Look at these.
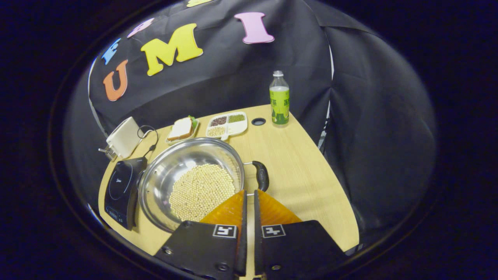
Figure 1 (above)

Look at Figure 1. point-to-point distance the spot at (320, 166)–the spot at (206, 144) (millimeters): 290
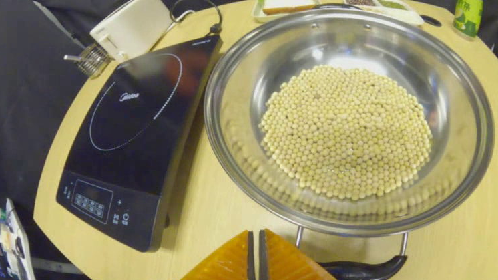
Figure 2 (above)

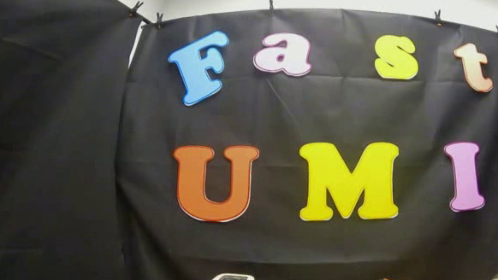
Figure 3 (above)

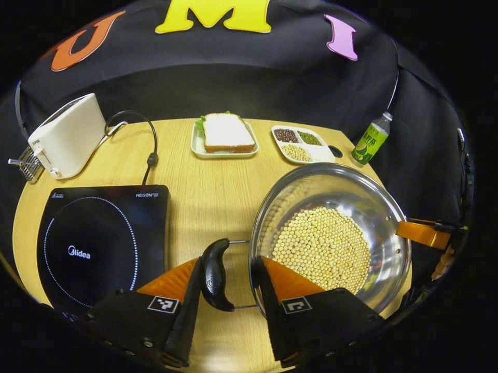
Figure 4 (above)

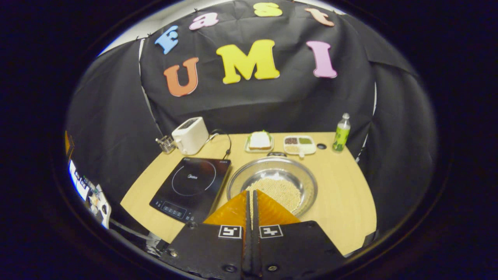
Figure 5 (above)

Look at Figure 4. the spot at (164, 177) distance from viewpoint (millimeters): 290
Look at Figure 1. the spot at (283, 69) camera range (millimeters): 566
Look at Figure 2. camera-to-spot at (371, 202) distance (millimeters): 169
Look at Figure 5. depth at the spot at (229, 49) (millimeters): 571
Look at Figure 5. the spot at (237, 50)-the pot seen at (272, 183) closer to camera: pot seen at (272, 183)
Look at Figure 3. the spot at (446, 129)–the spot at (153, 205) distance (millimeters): 1200
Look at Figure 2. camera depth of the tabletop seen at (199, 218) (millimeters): 238
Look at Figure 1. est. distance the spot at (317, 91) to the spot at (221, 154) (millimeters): 718
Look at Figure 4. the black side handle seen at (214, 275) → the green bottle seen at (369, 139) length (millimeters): 481
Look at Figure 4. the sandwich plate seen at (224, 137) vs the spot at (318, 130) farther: spot at (318, 130)
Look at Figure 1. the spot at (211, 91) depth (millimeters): 622
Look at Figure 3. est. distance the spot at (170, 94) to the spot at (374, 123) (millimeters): 825
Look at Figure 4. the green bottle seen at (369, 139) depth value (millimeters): 344
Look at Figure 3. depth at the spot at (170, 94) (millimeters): 1114
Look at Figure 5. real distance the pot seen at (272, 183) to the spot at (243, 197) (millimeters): 344
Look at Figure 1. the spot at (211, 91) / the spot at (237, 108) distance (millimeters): 195
